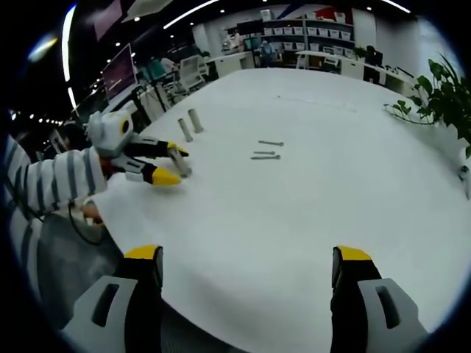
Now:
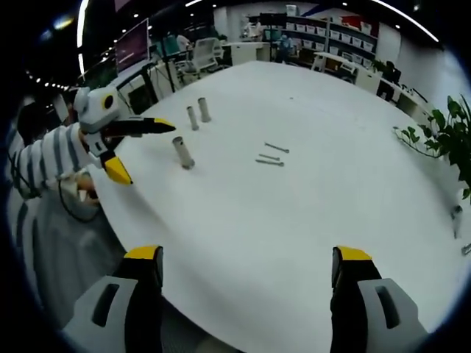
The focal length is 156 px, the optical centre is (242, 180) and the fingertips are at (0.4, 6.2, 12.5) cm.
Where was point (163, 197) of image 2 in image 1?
[163, 208]
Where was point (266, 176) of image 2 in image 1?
[262, 172]
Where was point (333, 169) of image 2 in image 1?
[331, 153]
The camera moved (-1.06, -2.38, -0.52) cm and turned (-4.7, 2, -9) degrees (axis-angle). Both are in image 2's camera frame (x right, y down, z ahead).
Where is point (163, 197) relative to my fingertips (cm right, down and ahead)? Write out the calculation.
In image 1: (163, 208)
Lens distortion: small
Without the rotation = (163, 208) rotated by (4.7, -2, 9) degrees = (154, 182)
Disparity in y = 182 - 197 = -15 px
Pixels from centre = 182 - 180 = 2 px
Depth = (focal length * move down - pixels from centre * move ahead) / disparity = (156 * (-2.38) - 2 * (-0.52)) / (-15) = (-371.28 - (-1.04)) / (-15) = -370.24 / (-15) = 24.7 cm
Right of the camera ≈ -13.9 cm
Down from the camera ≈ 3.0 cm
Offset = (right, down, depth) - fingertips = (-13.9, 3.0, 24.7) - (0.4, 6.2, 12.5) = (-14.3, -3.2, 12.2) cm
Would the fingertips close on that exact spot? no
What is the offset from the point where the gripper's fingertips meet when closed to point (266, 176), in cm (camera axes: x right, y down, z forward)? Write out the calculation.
In image 1: (262, 172)
Lens distortion: small
Without the rotation = (262, 172) rotated by (4.7, -2, 9) degrees = (259, 162)
Disparity in y = 162 - 176 = -14 px
Pixels from centre = 162 - 180 = -18 px
Depth = (focal length * move down - pixels from centre * move ahead) / disparity = (156 * (-2.38) - (-18) * (-0.52)) / (-14) = (-371.28 - 9.36) / (-14) = -380.64 / (-14) = 27.2 cm
Right of the camera = (x - centre x) * depth / focal length = (266 - 242) * 27.2 / 156 = 4.2 cm
Down from the camera = (y - centre y) * depth / focal length = (176 - 180) * 27.2 / 156 = -0.7 cm
Offset = (right, down, depth) - fingertips = (4.2, -0.7, 27.2) - (0.4, 6.2, 12.5) = (3.8, -6.9, 14.7) cm
Would the fingertips close on that exact spot? no
